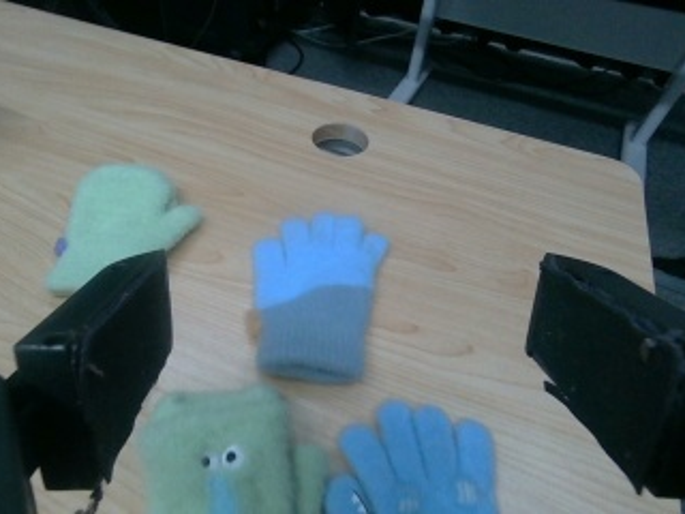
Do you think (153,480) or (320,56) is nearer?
(153,480)

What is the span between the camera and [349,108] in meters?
0.45

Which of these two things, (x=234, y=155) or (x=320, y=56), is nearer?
(x=234, y=155)

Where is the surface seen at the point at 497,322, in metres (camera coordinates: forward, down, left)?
(0.297, 0.040, -0.095)

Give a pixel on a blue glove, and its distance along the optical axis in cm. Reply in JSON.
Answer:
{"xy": [418, 459], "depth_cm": 22.6}

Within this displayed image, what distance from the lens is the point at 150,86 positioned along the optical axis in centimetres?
43.8

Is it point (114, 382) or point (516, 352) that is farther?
point (516, 352)

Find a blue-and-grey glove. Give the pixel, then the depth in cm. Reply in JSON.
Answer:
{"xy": [315, 290], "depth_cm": 28.1}

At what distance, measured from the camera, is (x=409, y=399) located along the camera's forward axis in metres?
0.26

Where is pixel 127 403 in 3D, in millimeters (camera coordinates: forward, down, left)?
(74, 24, 35)

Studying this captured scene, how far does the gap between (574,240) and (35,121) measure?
45.1 cm

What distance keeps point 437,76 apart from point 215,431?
1774 mm

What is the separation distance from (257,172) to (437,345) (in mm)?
194

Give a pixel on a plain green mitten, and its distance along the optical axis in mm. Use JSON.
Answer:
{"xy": [116, 219], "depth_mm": 291}

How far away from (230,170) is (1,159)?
18.2cm

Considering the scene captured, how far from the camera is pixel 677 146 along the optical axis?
5.199ft

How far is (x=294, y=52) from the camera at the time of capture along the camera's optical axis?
1.83 meters

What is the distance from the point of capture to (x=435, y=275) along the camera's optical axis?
31.7 cm

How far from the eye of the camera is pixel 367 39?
195.0 cm

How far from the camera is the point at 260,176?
365 mm
